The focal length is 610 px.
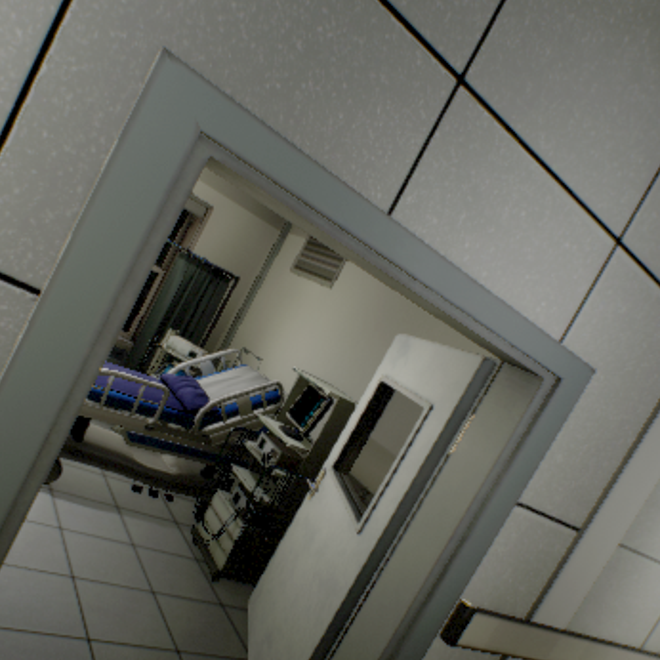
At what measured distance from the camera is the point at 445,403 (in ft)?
8.60

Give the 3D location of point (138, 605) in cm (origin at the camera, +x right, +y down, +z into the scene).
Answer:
(-108, 155, 322)

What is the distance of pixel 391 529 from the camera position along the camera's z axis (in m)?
2.51

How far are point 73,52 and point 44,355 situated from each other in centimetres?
64

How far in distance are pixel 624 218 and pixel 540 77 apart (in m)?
0.65

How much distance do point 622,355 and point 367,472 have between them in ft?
7.61

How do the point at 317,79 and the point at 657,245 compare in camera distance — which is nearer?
the point at 317,79

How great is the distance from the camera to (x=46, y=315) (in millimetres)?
1325

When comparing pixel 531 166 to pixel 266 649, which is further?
pixel 266 649

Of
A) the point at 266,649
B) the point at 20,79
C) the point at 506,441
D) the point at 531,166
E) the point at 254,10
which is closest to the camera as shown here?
the point at 20,79

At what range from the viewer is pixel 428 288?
189 centimetres

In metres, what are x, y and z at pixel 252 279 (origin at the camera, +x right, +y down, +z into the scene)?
(-0.91, -0.55, 7.05)

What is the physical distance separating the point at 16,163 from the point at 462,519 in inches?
73.2

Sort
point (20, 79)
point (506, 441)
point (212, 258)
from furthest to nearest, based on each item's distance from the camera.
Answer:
point (212, 258) > point (506, 441) > point (20, 79)

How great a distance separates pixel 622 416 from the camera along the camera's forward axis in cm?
261

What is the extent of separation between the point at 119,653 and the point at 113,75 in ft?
8.57

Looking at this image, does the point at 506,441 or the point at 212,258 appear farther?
the point at 212,258

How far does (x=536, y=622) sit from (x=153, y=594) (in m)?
2.11

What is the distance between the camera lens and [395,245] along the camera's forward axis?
5.76ft

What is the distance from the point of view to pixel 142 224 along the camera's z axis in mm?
1384

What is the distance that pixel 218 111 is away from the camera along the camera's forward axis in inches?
55.5

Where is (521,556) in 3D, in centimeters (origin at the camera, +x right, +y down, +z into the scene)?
(79, 96, 254)

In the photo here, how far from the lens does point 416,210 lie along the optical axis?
1.80 metres
